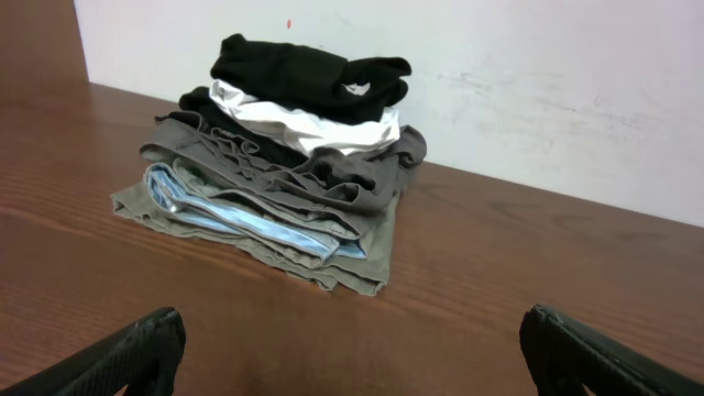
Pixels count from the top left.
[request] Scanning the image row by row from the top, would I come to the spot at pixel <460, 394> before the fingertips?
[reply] No.
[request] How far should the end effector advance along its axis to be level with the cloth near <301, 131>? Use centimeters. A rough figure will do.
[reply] The cloth near <301, 131>: 29 centimeters.
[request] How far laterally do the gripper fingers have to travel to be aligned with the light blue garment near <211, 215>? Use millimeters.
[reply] I'd say 131 millimeters left.
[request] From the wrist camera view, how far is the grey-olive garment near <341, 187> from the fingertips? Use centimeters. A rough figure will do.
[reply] About 23 centimeters.
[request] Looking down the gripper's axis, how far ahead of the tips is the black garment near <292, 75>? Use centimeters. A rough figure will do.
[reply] Roughly 34 centimeters.
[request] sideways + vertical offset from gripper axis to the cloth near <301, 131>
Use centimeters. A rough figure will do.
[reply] To line the gripper up with the cloth near <301, 131> in its own frame, it should move 5 centimeters left and 3 centimeters down.
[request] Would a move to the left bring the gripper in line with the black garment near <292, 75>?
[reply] yes
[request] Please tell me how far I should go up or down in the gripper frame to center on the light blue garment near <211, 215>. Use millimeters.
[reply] The gripper's vertical error to the light blue garment near <211, 215>, expressed in its own frame, is 86 millimeters down.
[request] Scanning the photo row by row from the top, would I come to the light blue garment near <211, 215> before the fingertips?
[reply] Yes.
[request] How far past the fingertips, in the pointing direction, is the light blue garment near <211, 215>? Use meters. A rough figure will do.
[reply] The light blue garment near <211, 215> is 0.22 meters ahead.
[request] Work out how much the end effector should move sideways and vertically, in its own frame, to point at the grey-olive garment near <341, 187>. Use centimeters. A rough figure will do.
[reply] In gripper coordinates, pointing the fingers straight at the grey-olive garment near <341, 187> calls for a shift of 1 centimeter left and 6 centimeters down.
